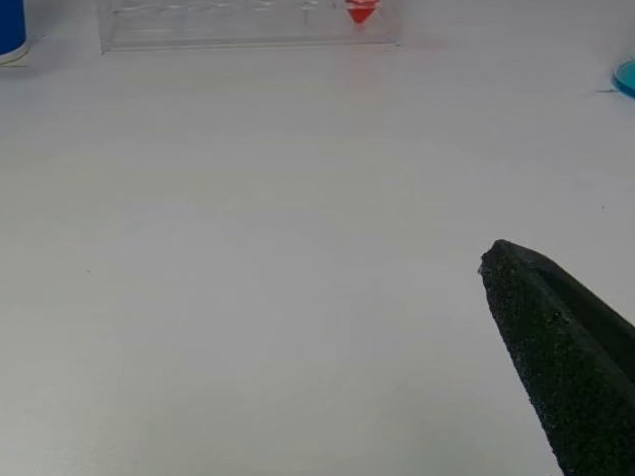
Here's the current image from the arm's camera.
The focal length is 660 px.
Input: Please identify which of point (262,110) and point (609,14) is nearest the camera.
Output: point (262,110)
Input: please estimate depth for point (168,291)
A rough figure will do. Spell it out.
Output: three hundred millimetres
Input: Pick the farther one: point (63,360) or point (156,281).
Output: point (156,281)
Input: Between point (156,281) and point (63,360), what's the distance? A rough figure will do. Spell it out.
Output: sixty-two millimetres
Input: How far is point (292,89) from me, looking through this camera? A rough figure will do. Spell it out.
Output: four hundred sixty-eight millimetres
Input: Can you measure point (609,14) to point (262,110)? A rough figure will do. Spell it out.
Output: three hundred twenty-nine millimetres
